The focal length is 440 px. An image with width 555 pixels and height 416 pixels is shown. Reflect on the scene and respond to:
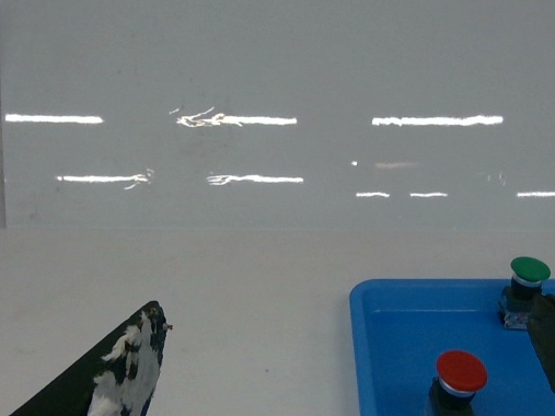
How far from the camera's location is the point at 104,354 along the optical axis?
79mm

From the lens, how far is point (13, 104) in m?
0.697

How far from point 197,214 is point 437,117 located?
15.42 inches

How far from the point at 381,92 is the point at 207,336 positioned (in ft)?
1.383

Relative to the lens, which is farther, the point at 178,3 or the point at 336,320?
the point at 178,3

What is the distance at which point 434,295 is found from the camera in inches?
19.04

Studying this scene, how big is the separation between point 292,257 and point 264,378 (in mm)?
208

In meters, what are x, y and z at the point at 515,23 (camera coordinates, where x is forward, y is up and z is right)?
(0.621, 0.272, 0.348)

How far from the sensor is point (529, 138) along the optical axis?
25.08 inches

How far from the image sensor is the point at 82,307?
53.3 cm

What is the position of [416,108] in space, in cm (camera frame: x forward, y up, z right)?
(64.5, 14.8, 20.8)

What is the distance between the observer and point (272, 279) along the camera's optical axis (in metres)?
0.562

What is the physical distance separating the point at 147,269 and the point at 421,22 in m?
0.522

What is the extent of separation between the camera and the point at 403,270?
56.4 centimetres

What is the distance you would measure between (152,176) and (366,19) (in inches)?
15.58

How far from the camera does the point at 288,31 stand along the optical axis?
2.127 ft

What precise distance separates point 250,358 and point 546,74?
583 millimetres

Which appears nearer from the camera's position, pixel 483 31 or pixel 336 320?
pixel 336 320

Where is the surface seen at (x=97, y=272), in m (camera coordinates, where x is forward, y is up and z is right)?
(0.597, -0.085, -0.234)

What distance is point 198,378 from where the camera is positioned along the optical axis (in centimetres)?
42.9

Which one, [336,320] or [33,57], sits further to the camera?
[33,57]
